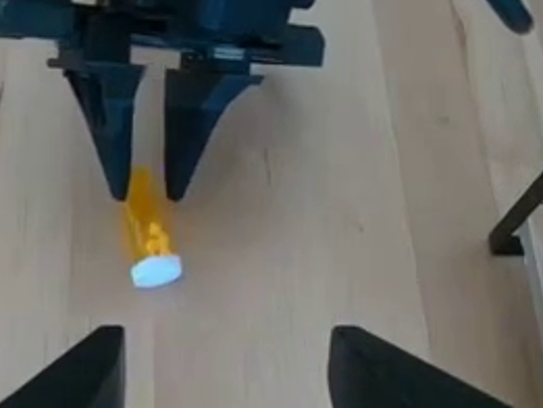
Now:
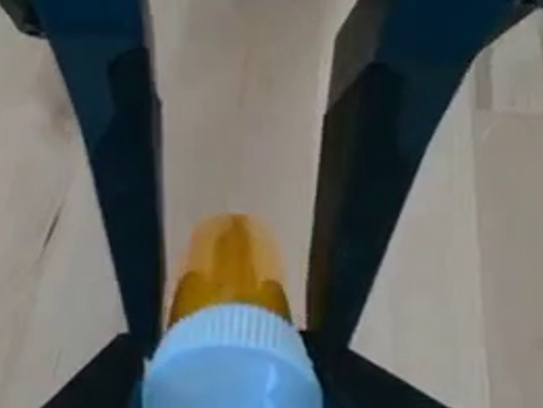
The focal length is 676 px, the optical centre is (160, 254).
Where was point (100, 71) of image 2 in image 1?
moved
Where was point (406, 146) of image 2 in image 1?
moved
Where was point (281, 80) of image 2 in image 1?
out of view
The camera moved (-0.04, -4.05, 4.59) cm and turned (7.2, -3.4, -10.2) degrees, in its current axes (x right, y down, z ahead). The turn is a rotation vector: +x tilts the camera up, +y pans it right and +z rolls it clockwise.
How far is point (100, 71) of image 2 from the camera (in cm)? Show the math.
Same point in image 1: it moved, so can't triangulate
Estimated depth: about 10.6 cm
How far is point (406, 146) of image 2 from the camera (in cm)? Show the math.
Same point in image 1: it moved, so can't triangulate
Estimated depth: about 10.8 cm
